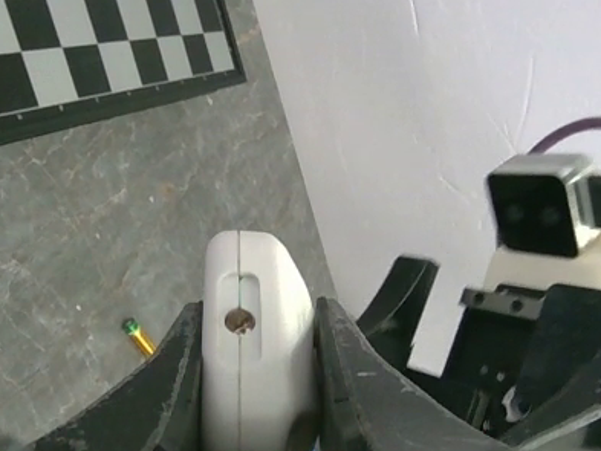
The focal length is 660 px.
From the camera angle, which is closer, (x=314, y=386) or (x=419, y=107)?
(x=314, y=386)

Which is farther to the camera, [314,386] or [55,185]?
[55,185]

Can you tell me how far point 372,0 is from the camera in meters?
0.74

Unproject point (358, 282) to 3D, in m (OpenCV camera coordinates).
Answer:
(0.074, 0.073, 0.861)

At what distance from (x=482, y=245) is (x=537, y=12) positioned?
0.860 feet

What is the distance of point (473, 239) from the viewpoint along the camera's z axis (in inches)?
30.99

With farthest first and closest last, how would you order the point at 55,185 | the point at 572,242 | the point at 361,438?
the point at 55,185 → the point at 572,242 → the point at 361,438

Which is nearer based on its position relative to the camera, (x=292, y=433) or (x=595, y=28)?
(x=292, y=433)

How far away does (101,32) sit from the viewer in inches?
18.53

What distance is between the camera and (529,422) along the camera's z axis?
8.28 inches

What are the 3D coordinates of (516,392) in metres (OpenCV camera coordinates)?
(0.086, 0.067, 0.267)

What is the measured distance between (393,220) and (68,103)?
47.3 centimetres

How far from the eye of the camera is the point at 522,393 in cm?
26.5

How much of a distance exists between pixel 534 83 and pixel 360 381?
678mm

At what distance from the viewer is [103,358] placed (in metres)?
0.48

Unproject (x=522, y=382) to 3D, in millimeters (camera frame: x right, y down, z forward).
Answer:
(88, 63, 266)

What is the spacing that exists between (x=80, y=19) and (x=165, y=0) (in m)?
0.11

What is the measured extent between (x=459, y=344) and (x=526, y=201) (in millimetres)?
73

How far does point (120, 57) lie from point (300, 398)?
1.402 ft

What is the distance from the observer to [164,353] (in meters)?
0.11

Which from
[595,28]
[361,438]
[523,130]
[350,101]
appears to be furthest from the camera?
[350,101]

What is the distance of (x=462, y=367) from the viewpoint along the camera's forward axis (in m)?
0.30

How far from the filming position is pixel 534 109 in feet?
2.35
